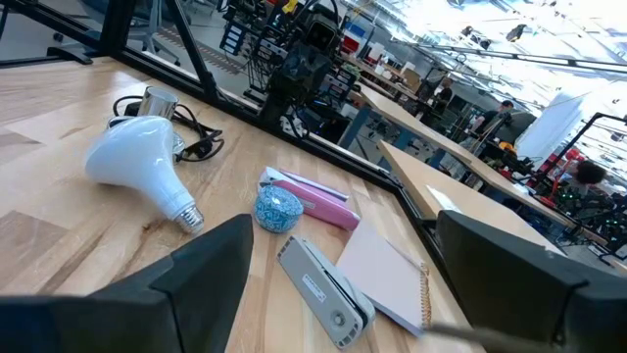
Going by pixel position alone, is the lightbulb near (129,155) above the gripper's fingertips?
Yes.

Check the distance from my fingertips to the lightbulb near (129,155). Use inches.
The gap is 10.4 in.

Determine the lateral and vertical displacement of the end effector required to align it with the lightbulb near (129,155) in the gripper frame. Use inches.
Go 7.2 in left and 1.2 in down.

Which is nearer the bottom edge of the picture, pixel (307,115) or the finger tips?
The finger tips are nearer the bottom of the picture than pixel (307,115).

